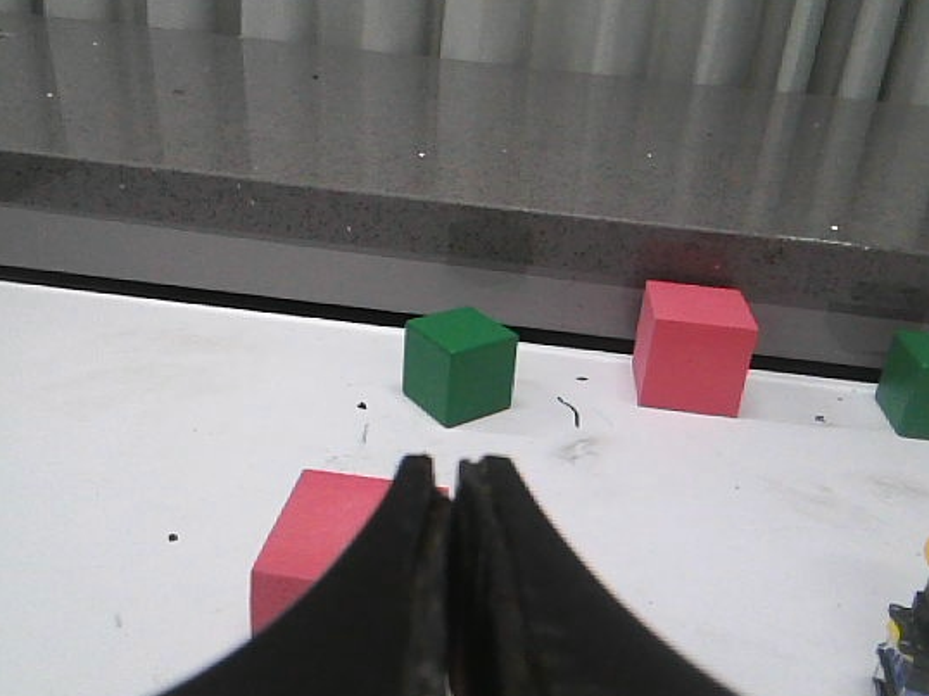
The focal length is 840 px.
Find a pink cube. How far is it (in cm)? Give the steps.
Location: (318, 544)
Endpoints: (249, 624), (349, 473)
Size in the image = sqrt((349 - 249)^2 + (624 - 473)^2) = 181 px
Physical size: about 6.4 cm
Distance = focal length * physical size / size in the image = 840 * 6.4 / 181 = 29.7 cm
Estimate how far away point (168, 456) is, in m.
0.437
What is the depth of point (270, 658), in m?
0.068
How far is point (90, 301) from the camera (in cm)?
59.4
